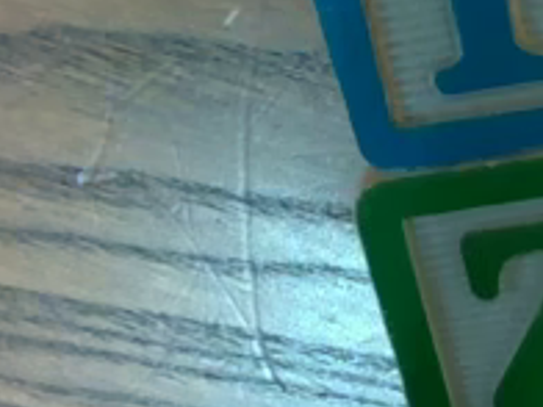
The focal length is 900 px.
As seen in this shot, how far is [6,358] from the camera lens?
133 mm

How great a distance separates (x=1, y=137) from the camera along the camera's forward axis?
0.12 meters

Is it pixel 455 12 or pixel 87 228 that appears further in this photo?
pixel 87 228

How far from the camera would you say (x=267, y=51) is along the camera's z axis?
0.10 metres

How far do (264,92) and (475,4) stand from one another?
1.70 inches

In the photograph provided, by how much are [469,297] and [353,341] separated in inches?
1.68

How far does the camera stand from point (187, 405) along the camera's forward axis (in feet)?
0.42

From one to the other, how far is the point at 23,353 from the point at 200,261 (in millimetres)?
31

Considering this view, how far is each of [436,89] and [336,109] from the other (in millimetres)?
35

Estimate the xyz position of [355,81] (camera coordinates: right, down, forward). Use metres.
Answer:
(0.007, -0.009, 0.069)

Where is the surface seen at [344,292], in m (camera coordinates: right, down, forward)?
(0.009, 0.011, 0.112)

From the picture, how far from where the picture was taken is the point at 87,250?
12.1 cm

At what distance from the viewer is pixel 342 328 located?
0.377 ft

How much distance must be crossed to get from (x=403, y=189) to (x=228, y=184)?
0.04 m

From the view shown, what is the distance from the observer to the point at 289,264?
0.11m

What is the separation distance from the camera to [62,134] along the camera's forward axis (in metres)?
0.12

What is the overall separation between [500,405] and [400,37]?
0.03 meters

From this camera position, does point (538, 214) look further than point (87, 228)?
No

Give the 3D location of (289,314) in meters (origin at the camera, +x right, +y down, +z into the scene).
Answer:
(0.003, 0.014, 0.116)

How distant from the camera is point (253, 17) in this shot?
3.97 inches
